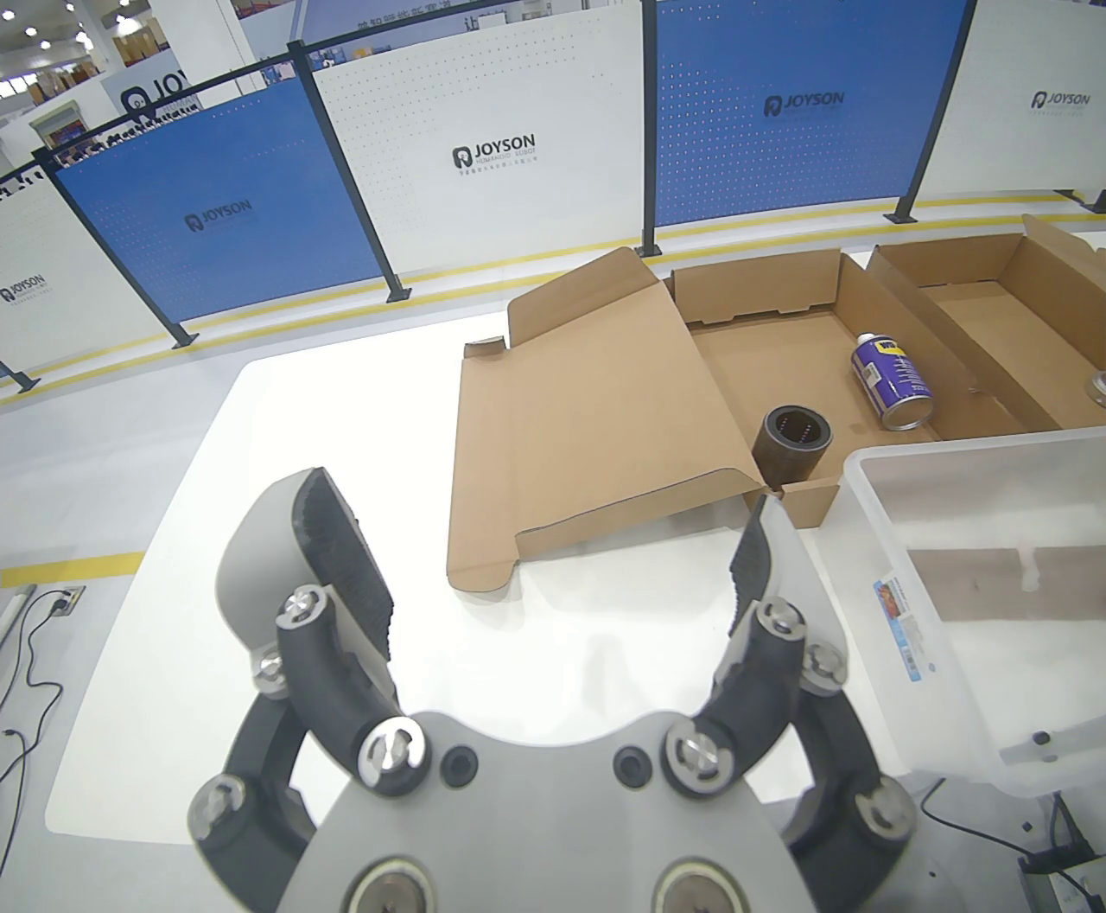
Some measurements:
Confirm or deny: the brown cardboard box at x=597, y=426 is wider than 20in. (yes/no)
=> No.
